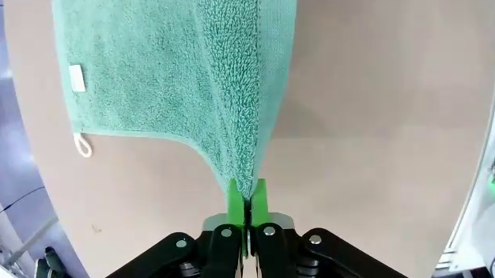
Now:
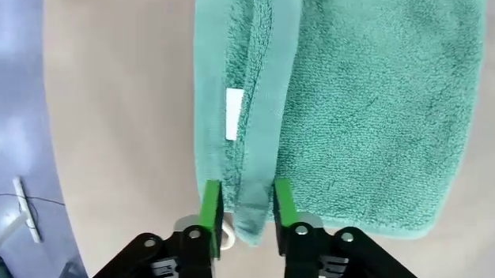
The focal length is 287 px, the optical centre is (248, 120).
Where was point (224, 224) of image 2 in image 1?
[78, 138]
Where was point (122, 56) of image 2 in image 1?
[32, 60]
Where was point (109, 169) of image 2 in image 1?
[39, 115]
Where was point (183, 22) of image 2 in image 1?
[45, 40]
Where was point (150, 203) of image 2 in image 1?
[55, 131]
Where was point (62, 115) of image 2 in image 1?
[20, 92]
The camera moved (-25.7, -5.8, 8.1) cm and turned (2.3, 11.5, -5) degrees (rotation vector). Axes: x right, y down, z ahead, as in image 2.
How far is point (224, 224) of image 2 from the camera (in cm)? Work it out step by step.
In image 1: (78, 138)
Lens distortion: too large to triangulate
Estimated depth ≈ 18.6 cm
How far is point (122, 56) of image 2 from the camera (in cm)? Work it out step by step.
In image 1: (32, 60)
Lens distortion: too large to triangulate
Estimated depth ≈ 16.0 cm
